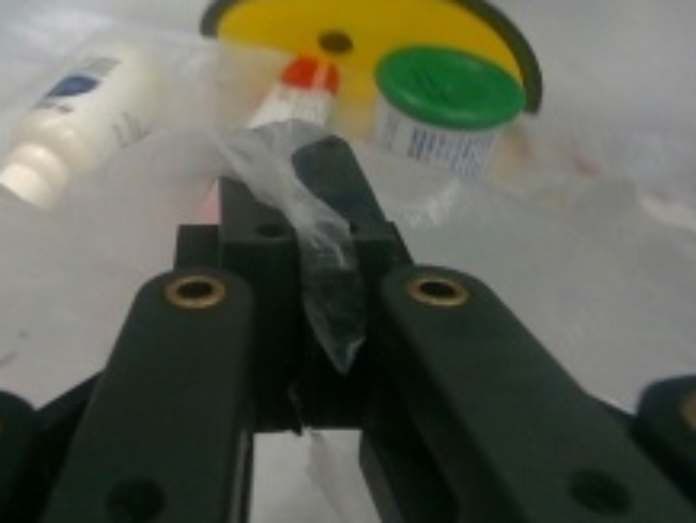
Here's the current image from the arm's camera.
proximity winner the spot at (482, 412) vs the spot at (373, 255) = the spot at (482, 412)
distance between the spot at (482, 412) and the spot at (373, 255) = 0.034 metres
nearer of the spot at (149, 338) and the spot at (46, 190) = the spot at (149, 338)
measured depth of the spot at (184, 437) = 0.058 metres
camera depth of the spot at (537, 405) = 0.066 metres
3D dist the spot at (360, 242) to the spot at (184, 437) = 0.044 metres
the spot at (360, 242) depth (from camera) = 0.096 metres
